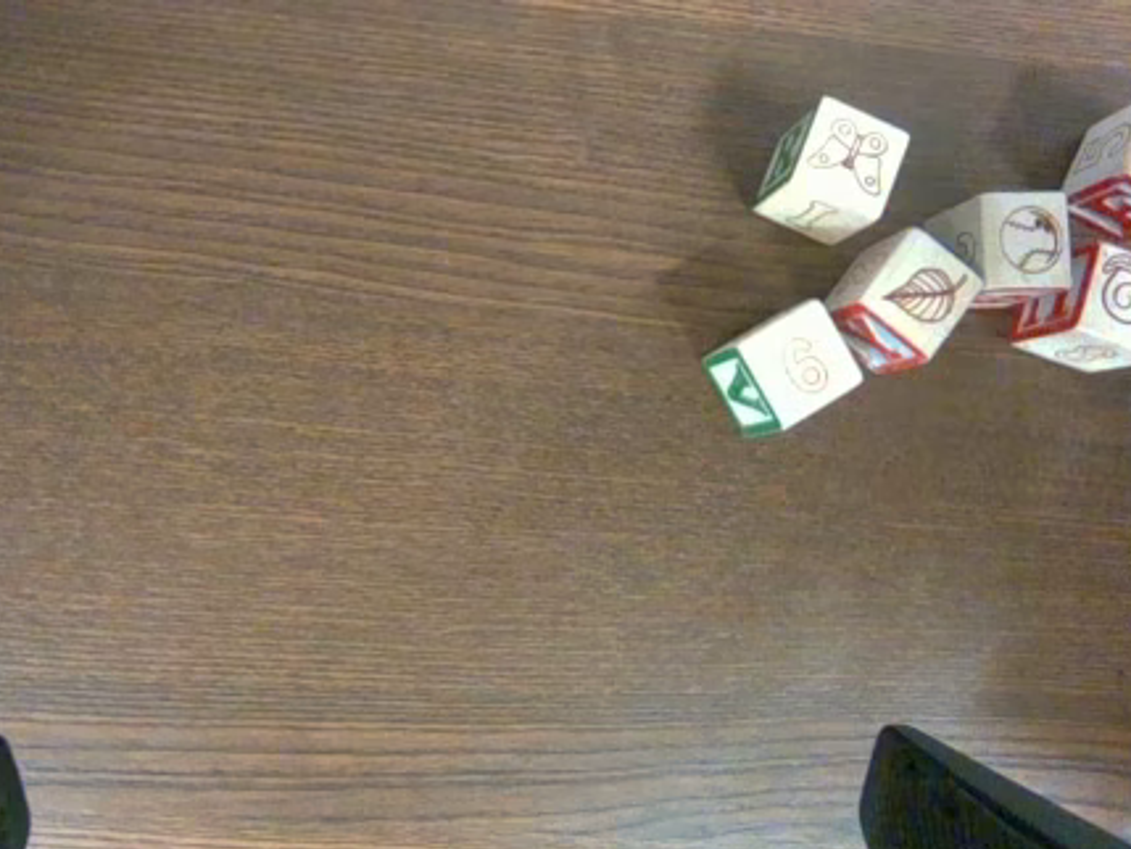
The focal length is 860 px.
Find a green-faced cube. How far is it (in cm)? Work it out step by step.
Position in the image: (784, 370)
Edge pixels: (728, 403), (839, 338)
Span in the image = √((839 − 728)² + (403 − 338)²) = 129 px
Real span ≈ 3.8 cm
Distance from the camera = focal length × real span / span in the image = 860 × 3.8 / 129 = 25.3 cm
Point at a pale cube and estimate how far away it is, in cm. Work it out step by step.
Position in the image: (1095, 328)
Edge pixels: (1079, 370), (1122, 248)
Span in the image = √((1122 − 1079)² + (370 − 248)²) = 129 px
Real span ≈ 4.0 cm
Distance from the camera = focal length × real span / span in the image = 860 × 4.0 / 129 = 26.7 cm
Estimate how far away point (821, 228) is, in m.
0.279
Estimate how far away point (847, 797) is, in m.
0.285
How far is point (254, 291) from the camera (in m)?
0.275
